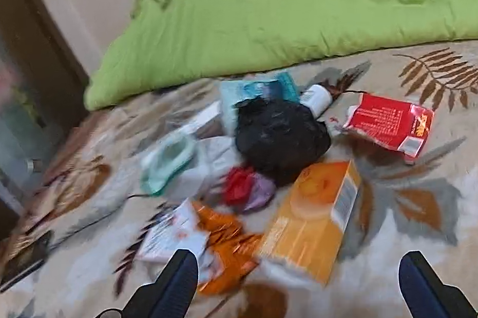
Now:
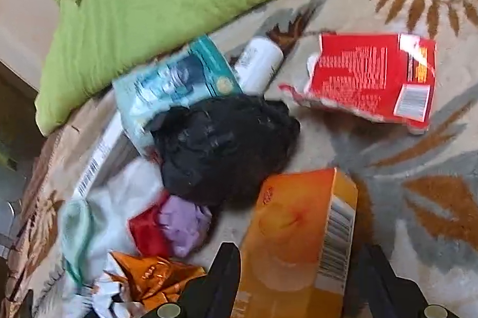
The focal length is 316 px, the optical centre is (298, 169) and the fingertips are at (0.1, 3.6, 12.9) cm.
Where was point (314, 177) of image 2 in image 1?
[337, 165]
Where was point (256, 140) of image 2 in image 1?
[301, 132]
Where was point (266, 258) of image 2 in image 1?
[301, 202]
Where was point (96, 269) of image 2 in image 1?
[184, 193]
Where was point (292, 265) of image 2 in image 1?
[317, 205]
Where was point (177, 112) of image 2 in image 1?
[258, 101]
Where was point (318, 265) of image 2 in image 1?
[332, 206]
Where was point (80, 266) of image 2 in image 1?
[167, 185]
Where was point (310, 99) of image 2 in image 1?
[348, 129]
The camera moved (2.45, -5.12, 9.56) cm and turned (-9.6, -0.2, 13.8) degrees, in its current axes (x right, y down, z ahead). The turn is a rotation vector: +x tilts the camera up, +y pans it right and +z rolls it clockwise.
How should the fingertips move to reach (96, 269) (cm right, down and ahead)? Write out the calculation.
Match in image 1: (184, 193)
Lens distortion: too large to triangulate
Estimated depth ≈ 15.5 cm
Right of the camera ≈ -12.2 cm
Down from the camera ≈ 6.0 cm
From the fingertips = (right, down, depth) - fingertips = (-12.2, 6.0, 15.5) - (0.1, 3.6, 12.9) = (-12.3, 2.4, 2.6) cm
If I closed now, would that point be between the fingertips? no
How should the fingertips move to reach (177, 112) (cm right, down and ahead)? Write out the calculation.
Match in image 1: (258, 101)
Lens distortion: too large to triangulate
Estimated depth ≈ 14.4 cm
Right of the camera ≈ -5.9 cm
Down from the camera ≈ -2.8 cm
From the fingertips = (right, down, depth) - fingertips = (-5.9, -2.8, 14.4) - (0.1, 3.6, 12.9) = (-6.0, -6.4, 1.5) cm
If I closed now, would that point be between the fingertips? no
